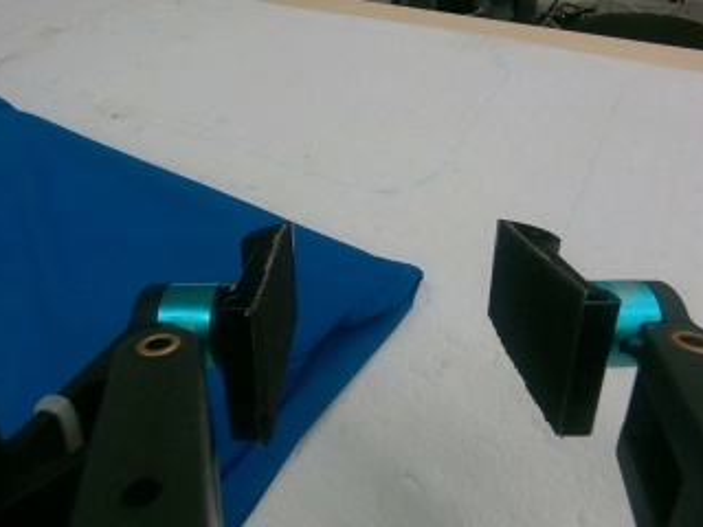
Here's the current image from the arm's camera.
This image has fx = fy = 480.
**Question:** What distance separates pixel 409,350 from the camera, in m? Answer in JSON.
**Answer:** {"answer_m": 0.190}

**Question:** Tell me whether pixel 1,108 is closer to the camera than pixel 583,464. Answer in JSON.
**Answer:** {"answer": false}

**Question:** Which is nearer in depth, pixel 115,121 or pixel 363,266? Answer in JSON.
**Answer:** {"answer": "pixel 363,266"}

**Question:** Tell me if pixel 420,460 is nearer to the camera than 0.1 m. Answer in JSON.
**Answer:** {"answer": false}

